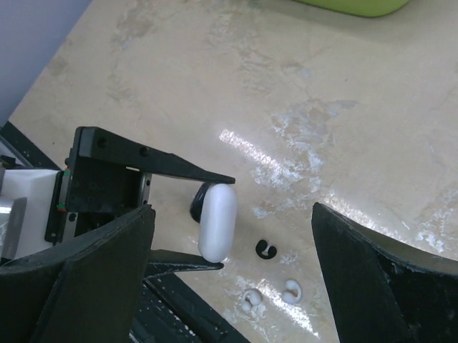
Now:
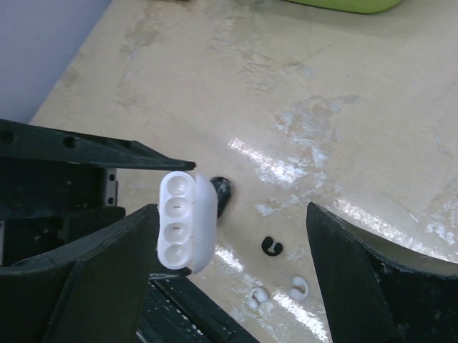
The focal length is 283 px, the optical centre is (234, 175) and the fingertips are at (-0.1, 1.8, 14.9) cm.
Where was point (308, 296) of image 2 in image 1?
[300, 300]
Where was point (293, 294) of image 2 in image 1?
[285, 297]
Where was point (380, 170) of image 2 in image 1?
[374, 177]
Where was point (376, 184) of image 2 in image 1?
[370, 191]
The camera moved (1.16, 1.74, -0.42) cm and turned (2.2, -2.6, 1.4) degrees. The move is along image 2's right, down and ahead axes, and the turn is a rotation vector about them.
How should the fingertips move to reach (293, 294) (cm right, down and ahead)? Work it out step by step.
Match in image 1: (285, 297)
Lens distortion: small
With the camera's turn undone = (285, 297) rotated by (-2.2, 2.6, -1.4) degrees = (303, 310)
Parallax in y = 310 - 294 = 16 px
Pixels from centre = 310 - 175 = 135 px
Depth = (focal length * move down - pixels from centre * move ahead) / parallax = (283 * 1.74 - 135 * (-0.42)) / 16 = (492.42 - (-56.7)) / 16 = 549.12 / 16 = 34.3 cm
Right of the camera = (x - centre x) * depth / focal length = (293 - 234) * 34.3 / 283 = 7.2 cm
Down from the camera = (y - centre y) * depth / focal length = (294 - 175) * 34.3 / 283 = 14.4 cm
Offset = (right, down, depth) - fingertips = (7.2, 14.4, 34.3) - (-0.1, 1.8, 14.9) = (7.3, 12.6, 19.4) cm
Would the fingertips close on that exact spot? no
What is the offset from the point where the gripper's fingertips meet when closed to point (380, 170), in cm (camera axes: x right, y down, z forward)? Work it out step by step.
Match in image 1: (374, 177)
Lens distortion: small
With the camera's turn undone = (374, 177) rotated by (-2.2, 2.6, -1.4) degrees = (391, 184)
Parallax in y = 184 - 170 = 14 px
Pixels from centre = 184 - 175 = 9 px
Depth = (focal length * move down - pixels from centre * move ahead) / parallax = (283 * 1.74 - 9 * (-0.42)) / 14 = (492.42 - (-3.78)) / 14 = 496.2 / 14 = 35.4 cm
Right of the camera ~ 18.4 cm
Down from the camera ~ -0.7 cm
Offset = (right, down, depth) - fingertips = (18.4, -0.7, 35.4) - (-0.1, 1.8, 14.9) = (18.5, -2.5, 20.5) cm
Would the fingertips close on that exact spot? no
